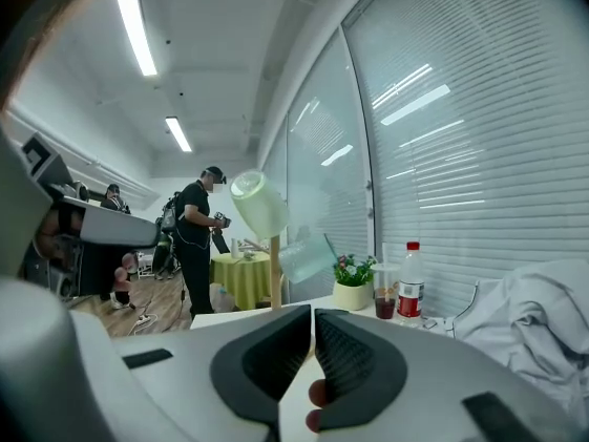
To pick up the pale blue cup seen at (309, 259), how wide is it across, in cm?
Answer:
7.0
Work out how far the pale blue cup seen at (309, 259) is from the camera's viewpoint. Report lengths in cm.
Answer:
29.0
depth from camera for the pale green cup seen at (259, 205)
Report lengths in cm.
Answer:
21.1
